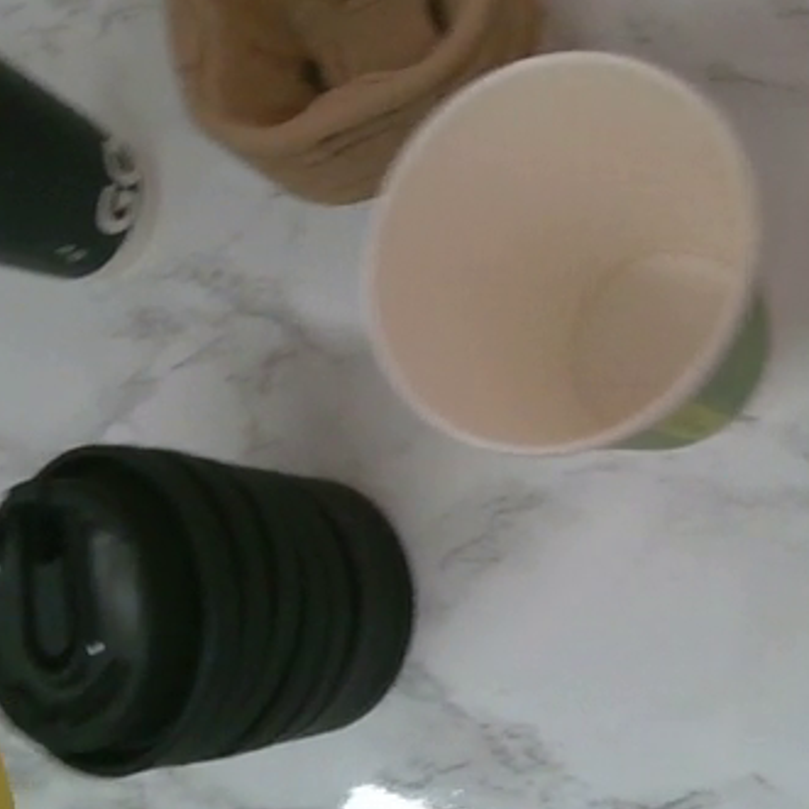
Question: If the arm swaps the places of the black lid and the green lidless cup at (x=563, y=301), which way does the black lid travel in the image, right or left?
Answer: right

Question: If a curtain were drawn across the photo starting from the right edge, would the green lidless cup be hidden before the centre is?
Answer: yes

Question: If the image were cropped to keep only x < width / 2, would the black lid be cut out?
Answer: no

